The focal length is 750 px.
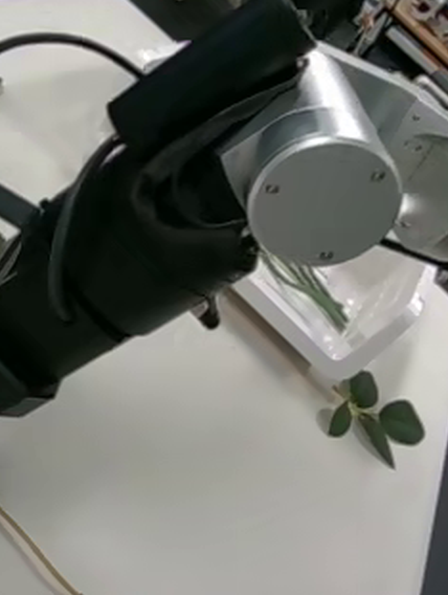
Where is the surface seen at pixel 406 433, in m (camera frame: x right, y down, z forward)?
(0.185, 0.136, 0.782)

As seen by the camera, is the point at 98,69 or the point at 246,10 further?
the point at 98,69

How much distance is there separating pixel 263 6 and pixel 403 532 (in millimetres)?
523

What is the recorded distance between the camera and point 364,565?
62.7 cm

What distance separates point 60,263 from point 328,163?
0.13 metres

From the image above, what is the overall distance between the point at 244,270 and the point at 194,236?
0.03m

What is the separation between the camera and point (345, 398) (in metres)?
0.76

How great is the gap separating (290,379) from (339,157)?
45.7cm

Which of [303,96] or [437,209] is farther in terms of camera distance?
[437,209]

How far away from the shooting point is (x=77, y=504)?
1.626 ft

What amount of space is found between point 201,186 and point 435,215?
0.13 meters

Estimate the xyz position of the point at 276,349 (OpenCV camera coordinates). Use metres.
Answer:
(0.051, 0.049, 0.748)

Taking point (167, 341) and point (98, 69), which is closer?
point (167, 341)

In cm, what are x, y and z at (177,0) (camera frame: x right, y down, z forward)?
(-23.1, -147.3, 359.1)

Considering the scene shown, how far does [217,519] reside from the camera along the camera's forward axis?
561 mm

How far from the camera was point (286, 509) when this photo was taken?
0.61 metres

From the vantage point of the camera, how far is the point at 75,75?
856mm

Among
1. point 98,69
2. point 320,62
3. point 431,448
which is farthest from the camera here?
point 98,69

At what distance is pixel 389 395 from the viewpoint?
32.42 inches

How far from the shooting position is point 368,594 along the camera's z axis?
61.0 cm

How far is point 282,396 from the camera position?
27.64 inches

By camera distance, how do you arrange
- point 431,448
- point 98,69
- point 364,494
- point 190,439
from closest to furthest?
1. point 190,439
2. point 364,494
3. point 431,448
4. point 98,69

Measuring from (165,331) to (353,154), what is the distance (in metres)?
0.39
